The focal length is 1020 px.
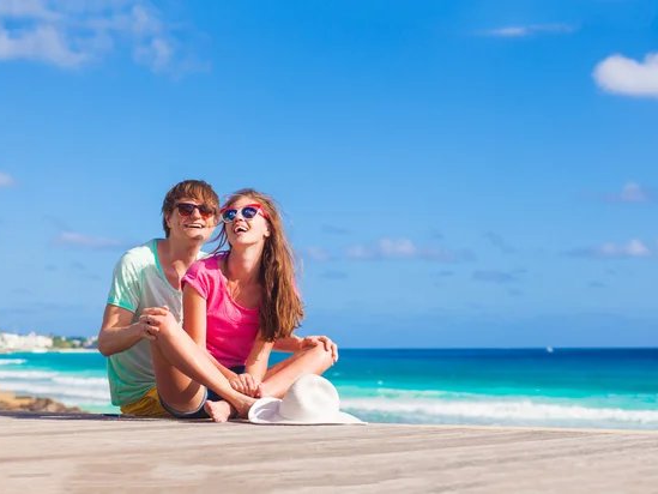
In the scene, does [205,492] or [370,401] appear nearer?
[205,492]

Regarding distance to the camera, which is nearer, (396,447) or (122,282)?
(396,447)

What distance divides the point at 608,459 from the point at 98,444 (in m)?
1.71

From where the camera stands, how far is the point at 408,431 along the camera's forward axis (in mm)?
4075

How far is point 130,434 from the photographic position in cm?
392

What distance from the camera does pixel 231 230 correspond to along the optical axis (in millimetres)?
4847

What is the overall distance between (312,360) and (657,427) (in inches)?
633

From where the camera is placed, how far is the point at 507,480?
2638mm

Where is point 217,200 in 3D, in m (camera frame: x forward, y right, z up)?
(5.14, -0.56, 0.23)

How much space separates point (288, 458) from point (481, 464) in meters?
0.58

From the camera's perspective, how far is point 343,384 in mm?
33938

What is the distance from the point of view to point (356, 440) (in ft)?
12.0

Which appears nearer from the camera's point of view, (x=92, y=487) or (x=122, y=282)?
(x=92, y=487)

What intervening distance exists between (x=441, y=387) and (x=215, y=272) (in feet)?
89.8

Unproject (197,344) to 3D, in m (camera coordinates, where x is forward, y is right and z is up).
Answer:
(4.59, -0.59, -0.44)

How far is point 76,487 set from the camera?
99.8 inches

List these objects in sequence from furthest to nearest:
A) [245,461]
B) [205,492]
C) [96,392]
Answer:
[96,392] → [245,461] → [205,492]

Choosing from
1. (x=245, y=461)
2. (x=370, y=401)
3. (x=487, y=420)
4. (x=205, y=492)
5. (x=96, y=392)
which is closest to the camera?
(x=205, y=492)

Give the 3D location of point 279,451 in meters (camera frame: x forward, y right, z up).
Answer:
(3.30, -0.16, -0.66)

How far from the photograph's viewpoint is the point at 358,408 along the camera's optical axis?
23220 millimetres

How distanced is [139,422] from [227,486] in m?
2.06

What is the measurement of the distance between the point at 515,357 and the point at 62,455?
56643 millimetres

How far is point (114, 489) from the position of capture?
2.49 metres
